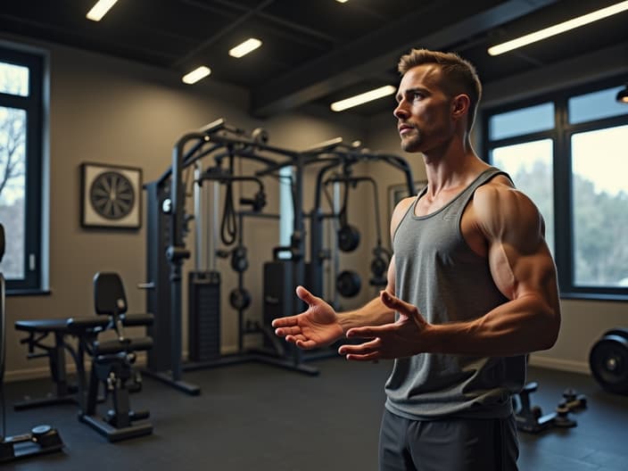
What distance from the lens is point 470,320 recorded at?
3.41 feet

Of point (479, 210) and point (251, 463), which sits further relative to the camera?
point (251, 463)

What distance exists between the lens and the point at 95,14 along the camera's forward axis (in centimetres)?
423

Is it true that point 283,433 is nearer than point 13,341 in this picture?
Yes

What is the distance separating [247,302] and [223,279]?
1.65ft

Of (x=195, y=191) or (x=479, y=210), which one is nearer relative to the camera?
(x=479, y=210)

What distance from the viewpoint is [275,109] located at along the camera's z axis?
20.0 ft

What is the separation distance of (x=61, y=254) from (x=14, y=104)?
4.71 feet

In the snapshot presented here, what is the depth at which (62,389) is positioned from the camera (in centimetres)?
392

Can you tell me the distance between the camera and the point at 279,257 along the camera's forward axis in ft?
18.6

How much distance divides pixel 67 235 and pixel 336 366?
9.31 feet

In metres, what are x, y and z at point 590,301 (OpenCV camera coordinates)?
(2.57, 0.62, 4.98)

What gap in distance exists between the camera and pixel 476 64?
5387mm

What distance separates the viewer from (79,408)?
3.63m

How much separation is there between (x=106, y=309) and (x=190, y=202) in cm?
243

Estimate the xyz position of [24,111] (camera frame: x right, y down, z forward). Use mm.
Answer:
(-2686, -1146, 4965)

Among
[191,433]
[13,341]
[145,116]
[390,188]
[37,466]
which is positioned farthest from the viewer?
[390,188]

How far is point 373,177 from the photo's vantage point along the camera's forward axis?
24.1ft

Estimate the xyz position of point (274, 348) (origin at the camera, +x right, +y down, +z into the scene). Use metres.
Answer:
(-0.42, 1.20, 5.70)

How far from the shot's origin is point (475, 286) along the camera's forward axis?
1.03 meters

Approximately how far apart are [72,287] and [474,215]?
474 cm

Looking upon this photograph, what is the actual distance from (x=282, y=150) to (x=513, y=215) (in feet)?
13.8

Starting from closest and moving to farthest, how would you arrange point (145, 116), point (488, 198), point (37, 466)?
1. point (488, 198)
2. point (37, 466)
3. point (145, 116)
